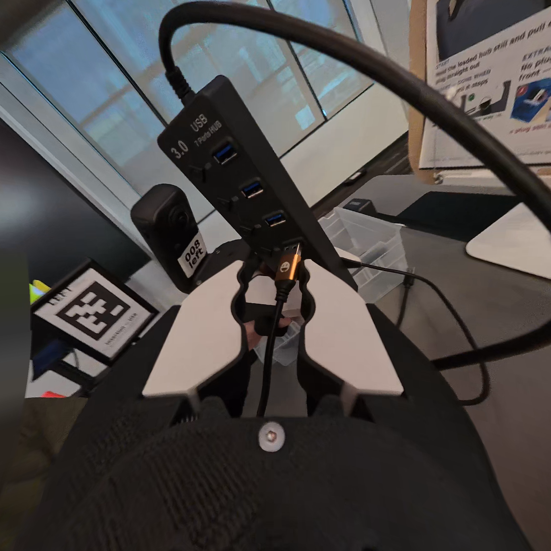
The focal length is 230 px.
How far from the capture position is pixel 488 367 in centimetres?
24.4

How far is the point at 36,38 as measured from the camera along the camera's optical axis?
6.501 feet

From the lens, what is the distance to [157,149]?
2.470 m

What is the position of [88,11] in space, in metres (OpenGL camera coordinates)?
(-1.614, 2.281, -1.996)

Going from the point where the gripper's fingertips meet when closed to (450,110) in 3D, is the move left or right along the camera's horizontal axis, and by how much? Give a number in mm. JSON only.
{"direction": "right", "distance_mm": 41}

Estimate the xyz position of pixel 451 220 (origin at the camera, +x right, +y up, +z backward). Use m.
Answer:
(0.322, 0.101, -0.424)

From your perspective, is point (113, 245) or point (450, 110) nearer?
point (450, 110)

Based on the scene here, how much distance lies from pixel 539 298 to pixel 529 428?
0.146 m

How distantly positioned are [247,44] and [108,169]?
6.223 ft

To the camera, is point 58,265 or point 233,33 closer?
point 58,265

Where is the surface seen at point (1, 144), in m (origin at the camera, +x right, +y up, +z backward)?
(-1.231, 0.587, -1.038)

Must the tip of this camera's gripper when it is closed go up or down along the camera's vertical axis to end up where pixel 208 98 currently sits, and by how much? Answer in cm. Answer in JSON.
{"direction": "up", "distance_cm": 6.8}

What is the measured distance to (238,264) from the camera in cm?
12.0

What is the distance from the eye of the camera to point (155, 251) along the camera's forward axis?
0.192m

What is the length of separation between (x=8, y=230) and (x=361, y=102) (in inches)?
132.20

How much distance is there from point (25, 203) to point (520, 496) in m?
1.783

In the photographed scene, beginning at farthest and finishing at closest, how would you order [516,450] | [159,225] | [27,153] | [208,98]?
1. [27,153]
2. [516,450]
3. [159,225]
4. [208,98]

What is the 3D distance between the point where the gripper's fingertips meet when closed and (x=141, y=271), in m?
2.785

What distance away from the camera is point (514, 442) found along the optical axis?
197 millimetres

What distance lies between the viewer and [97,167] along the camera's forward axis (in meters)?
2.352

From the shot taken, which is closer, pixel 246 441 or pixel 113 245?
pixel 246 441

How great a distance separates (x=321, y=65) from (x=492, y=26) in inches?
124.95

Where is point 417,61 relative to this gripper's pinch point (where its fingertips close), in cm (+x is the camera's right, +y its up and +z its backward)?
(17.7, 25.7, -14.0)

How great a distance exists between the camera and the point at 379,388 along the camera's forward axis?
64mm

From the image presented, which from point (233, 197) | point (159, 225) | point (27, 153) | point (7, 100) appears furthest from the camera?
point (7, 100)

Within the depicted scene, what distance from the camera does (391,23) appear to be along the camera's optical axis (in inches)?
93.46

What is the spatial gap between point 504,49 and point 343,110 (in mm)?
3103
